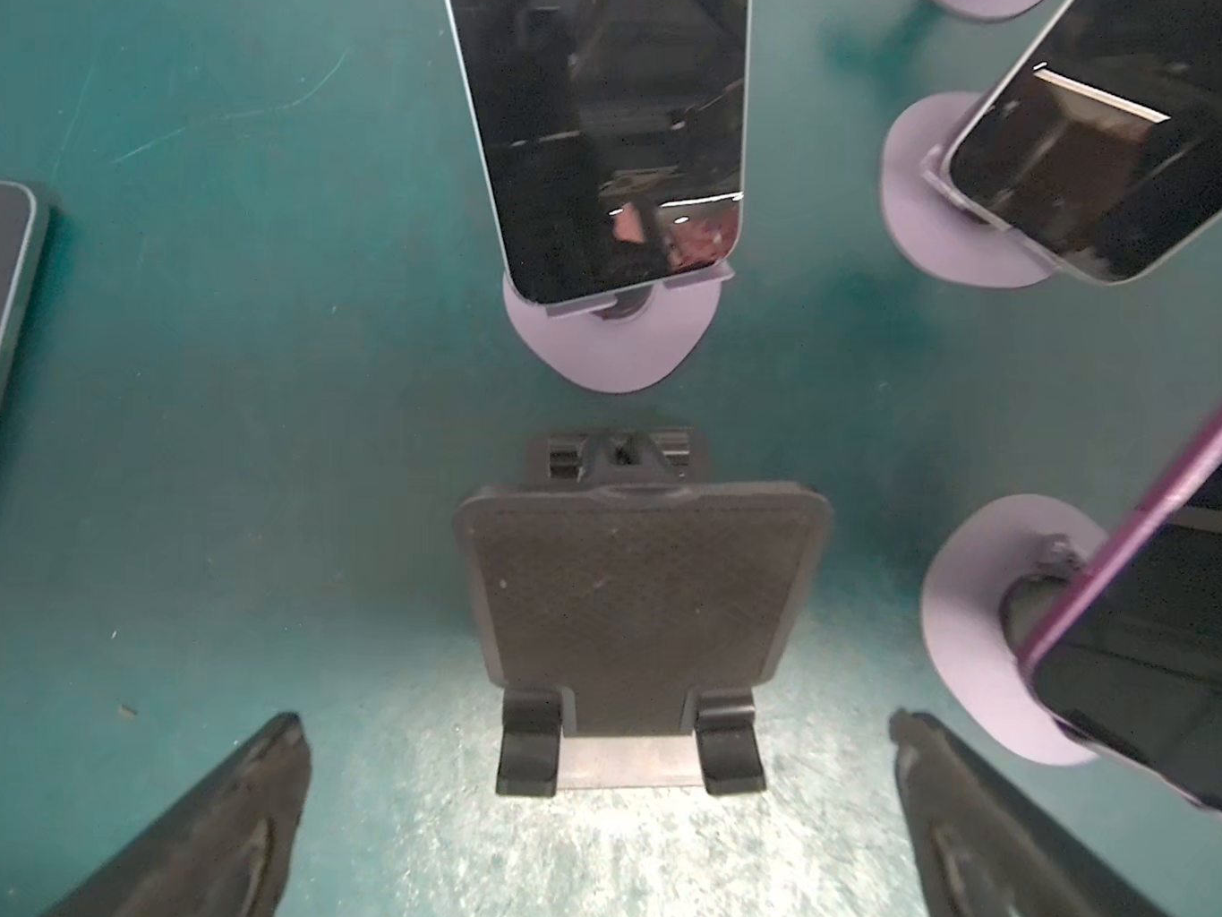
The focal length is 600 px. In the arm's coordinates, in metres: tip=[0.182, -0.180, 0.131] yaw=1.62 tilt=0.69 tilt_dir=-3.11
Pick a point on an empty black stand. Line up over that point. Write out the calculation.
Empty black stand: pixel (637, 603)
Going straight down, the gripper lands at: (587, 689)
Gap right in the image ≈ 0.010 m
Gap up in the image ≈ 0.021 m
Image right, in the arm's axes = (cos(yaw), sin(yaw)) = (cos(1.62), sin(1.62)) = (-0.049, 0.999)
Image up, in the arm's axes = (-sin(yaw), cos(yaw)) = (-0.999, -0.049)
Move = gap right × image right + gap up × image up = 0.010 × (-0.049, 0.999) + 0.021 × (-0.999, -0.049) = (-0.021, 0.009) m
New position = tip + move = (0.182, -0.180) + (-0.021, 0.009) = (0.161, -0.171) m
Length of the move = √((-0.021)² + 0.009²) = 0.023 m
Lined up already (within 0.02 m)? 0.023 ≥ 0.02, so no
